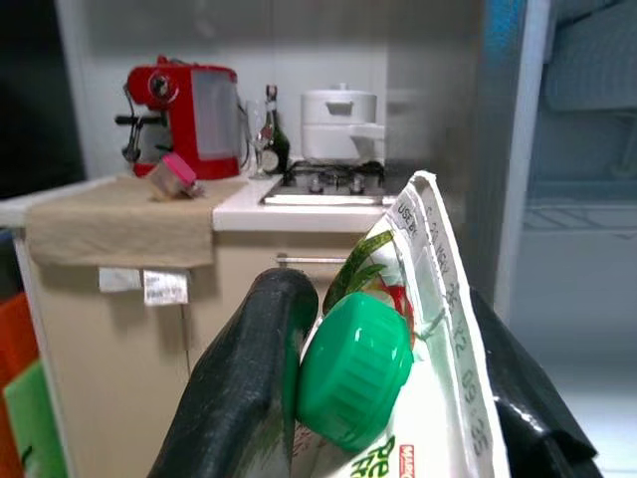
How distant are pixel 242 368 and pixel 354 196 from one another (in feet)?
2.292

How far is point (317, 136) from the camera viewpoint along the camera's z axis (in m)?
0.965

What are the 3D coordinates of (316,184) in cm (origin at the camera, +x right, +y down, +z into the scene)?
(-1.2, -10.0, 77.0)

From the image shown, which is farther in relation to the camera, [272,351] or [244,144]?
[244,144]

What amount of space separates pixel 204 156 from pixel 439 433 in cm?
101.7

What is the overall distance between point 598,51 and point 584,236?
205 mm

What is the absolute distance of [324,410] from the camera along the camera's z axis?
73mm

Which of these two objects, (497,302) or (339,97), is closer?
(497,302)

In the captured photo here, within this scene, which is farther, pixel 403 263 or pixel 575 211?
pixel 575 211

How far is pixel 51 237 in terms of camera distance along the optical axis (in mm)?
706

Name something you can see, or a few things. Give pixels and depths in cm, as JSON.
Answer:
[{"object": "green cap", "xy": [354, 368], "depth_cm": 7.2}, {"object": "red coffee machine", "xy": [184, 105], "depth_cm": 96.6}]

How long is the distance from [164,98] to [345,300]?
101.8cm

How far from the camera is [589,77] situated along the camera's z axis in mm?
434

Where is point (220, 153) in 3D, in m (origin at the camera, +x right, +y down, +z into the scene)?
(-0.259, -0.213, 1.029)

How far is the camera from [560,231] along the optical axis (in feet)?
1.210

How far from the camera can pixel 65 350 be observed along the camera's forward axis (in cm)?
80.8

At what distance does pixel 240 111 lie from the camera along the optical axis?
1.154 metres

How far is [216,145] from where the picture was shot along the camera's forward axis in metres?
1.019
